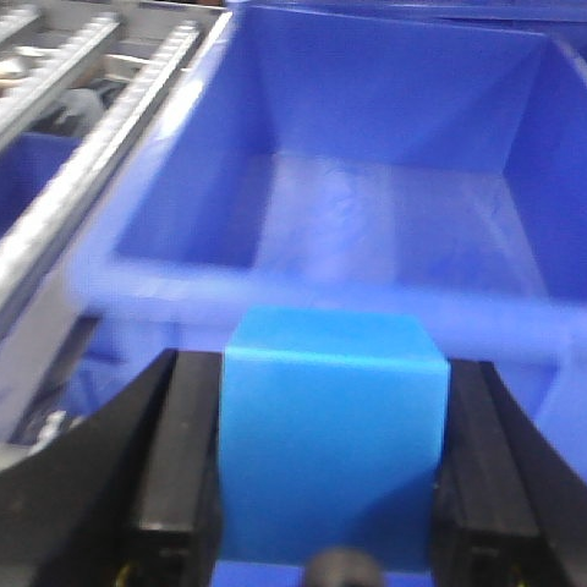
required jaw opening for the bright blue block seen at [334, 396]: 3.4 cm
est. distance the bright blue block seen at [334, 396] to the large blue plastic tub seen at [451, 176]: 65.9 cm
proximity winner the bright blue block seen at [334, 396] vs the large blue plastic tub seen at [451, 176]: the bright blue block
